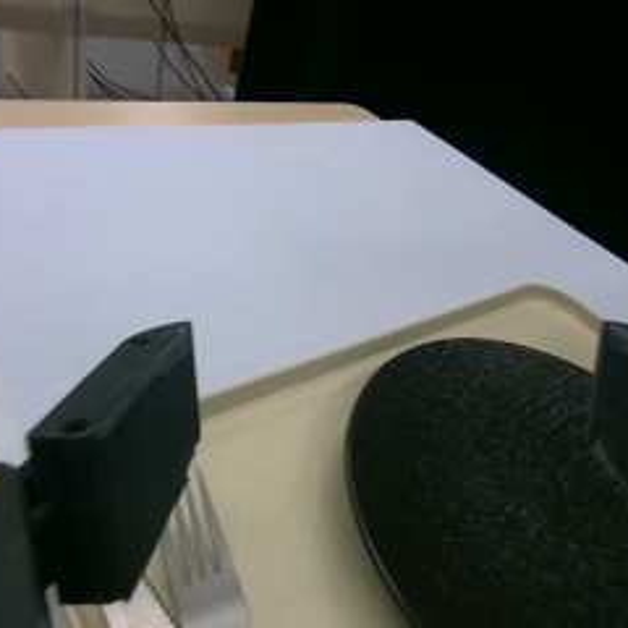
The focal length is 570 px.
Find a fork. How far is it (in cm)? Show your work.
Location: (208, 595)
Edges: (165, 564), (225, 546)
Apparent size = √((225 - 165)² + (564 - 546)²) = 63 px
Real size ≈ 2.2 cm
Distance = focal length × real size / apparent size = 570 × 2.2 / 63 = 19.9 cm
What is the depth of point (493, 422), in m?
0.296
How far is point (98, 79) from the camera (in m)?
1.654
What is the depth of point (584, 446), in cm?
30.2
